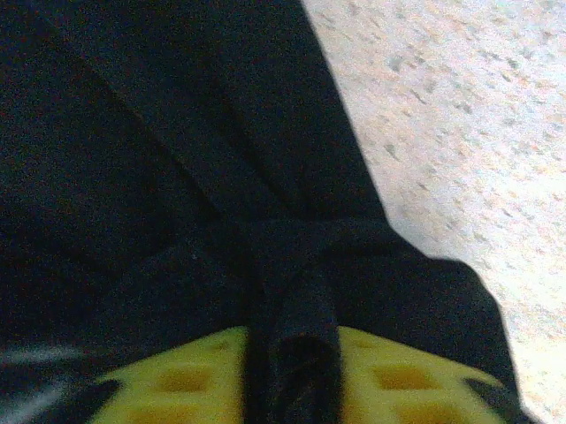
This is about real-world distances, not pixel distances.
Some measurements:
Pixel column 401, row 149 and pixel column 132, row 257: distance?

11.3cm

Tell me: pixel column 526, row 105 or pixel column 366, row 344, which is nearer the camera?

Pixel column 366, row 344

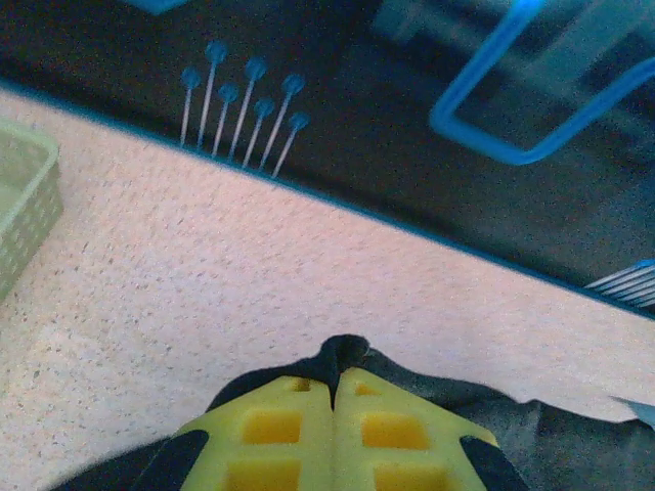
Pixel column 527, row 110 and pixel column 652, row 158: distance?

14.3cm

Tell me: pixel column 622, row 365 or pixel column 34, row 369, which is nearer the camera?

Pixel column 34, row 369

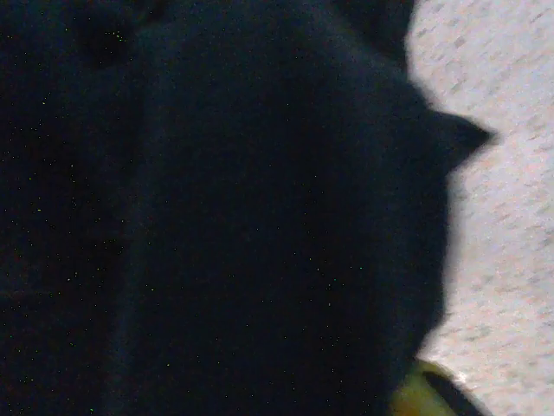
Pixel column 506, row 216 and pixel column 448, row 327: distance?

4.6cm

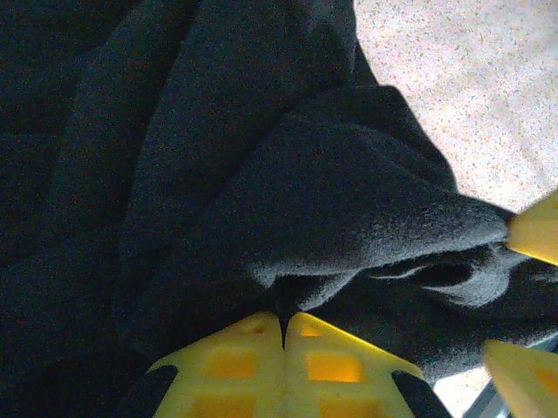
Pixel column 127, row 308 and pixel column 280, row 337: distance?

4.1cm

